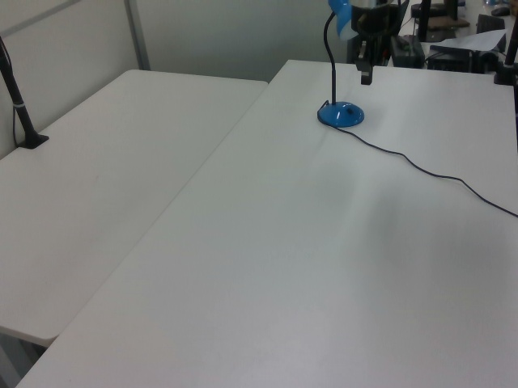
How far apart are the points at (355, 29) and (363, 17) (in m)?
0.033
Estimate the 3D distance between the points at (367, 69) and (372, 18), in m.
0.111
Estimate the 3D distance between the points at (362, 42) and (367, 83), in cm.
10.7
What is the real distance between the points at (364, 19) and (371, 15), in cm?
1.5
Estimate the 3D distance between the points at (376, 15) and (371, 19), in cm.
1.2
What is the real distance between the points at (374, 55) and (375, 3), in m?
0.121
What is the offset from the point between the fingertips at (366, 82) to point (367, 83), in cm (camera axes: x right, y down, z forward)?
0.0, 0.5, -1.6
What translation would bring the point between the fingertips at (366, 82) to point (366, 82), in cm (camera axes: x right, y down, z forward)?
-0.4, 0.2, -1.8
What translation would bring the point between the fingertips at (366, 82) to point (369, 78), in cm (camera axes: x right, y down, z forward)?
0.3, -0.6, -2.0
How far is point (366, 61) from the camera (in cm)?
100.7
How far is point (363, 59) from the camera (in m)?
1.004
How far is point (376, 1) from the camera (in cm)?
94.3
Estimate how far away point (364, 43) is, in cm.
100.8
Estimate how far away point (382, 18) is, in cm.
97.5
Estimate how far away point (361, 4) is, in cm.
95.5
